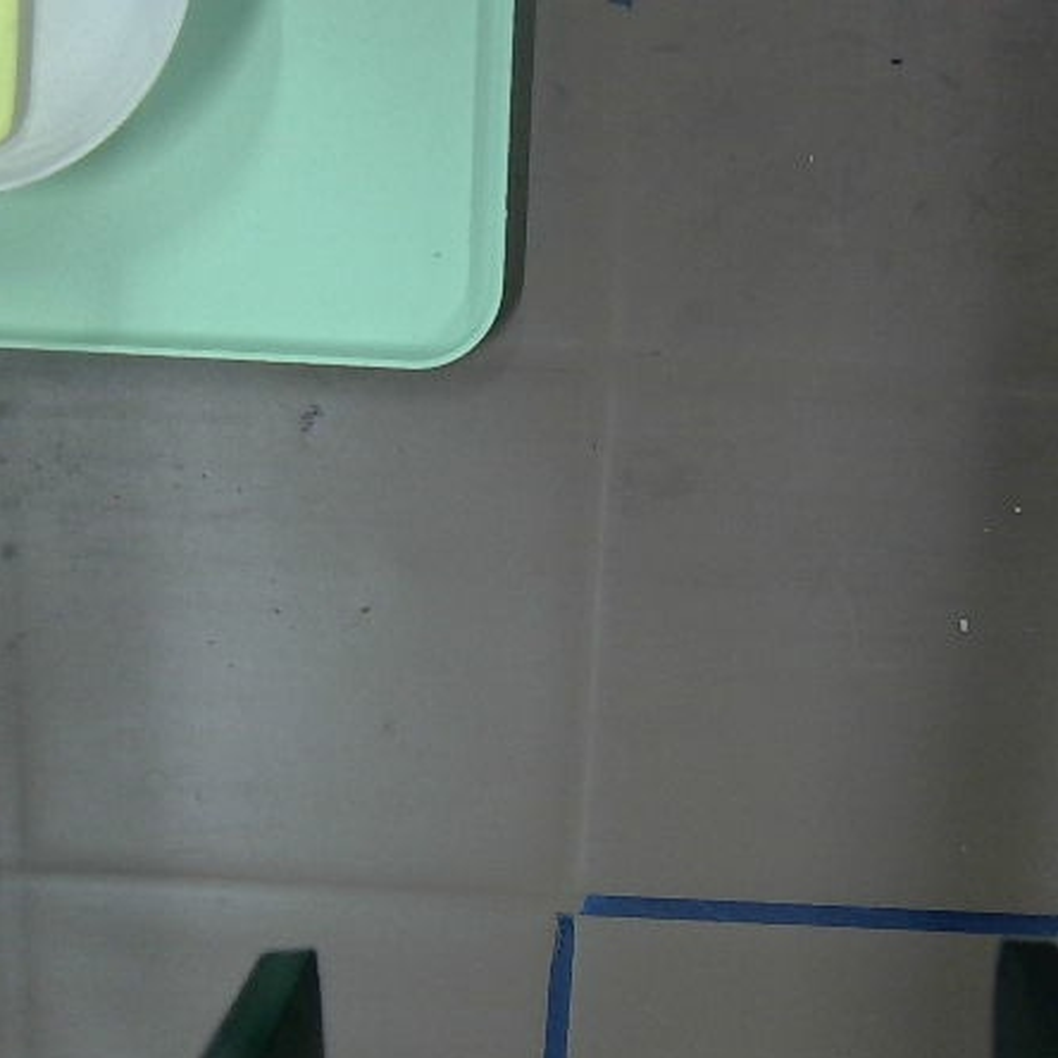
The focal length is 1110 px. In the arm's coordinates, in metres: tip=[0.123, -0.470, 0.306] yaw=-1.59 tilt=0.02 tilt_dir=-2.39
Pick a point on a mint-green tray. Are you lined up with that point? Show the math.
Mint-green tray: at (296, 203)
Going straight down, the gripper lands at: (595, 627)
Error right in the image ≈ -0.112 m
Error up in the image ≈ 0.174 m
Image right, in the arm's axes = (cos(yaw), sin(yaw)) = (cos(-1.59), sin(-1.59)) = (-0.019, -1.000)
Image up, in the arm's axes = (-sin(yaw), cos(yaw)) = (1.000, -0.019)
Move = error right × image right + error up × image up = -0.112 × (-0.019, -1.000) + 0.174 × (1.000, -0.019) = (0.176, 0.109) m
Goal = tip + move = (0.123, -0.470) + (0.176, 0.109) = (0.299, -0.361) m
Length of the move = √(0.176² + 0.109²) = 0.207 m
Lined up (within 0.02 m)? 0.207 ≥ 0.02, so no
